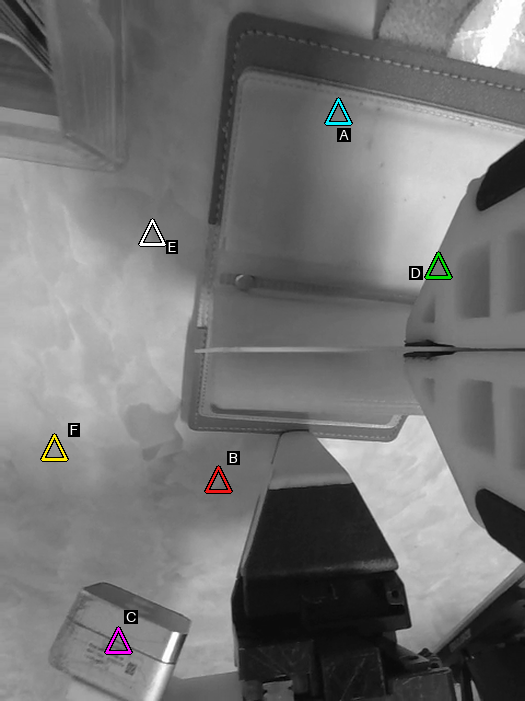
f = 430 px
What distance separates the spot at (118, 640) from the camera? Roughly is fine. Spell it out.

Fifteen centimetres.

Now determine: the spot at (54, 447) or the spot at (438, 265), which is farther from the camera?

The spot at (54, 447).

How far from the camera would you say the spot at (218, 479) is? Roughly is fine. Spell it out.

Twenty-three centimetres.

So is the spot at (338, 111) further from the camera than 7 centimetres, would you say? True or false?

True.

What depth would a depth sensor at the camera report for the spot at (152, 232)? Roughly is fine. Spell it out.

Fifteen centimetres.

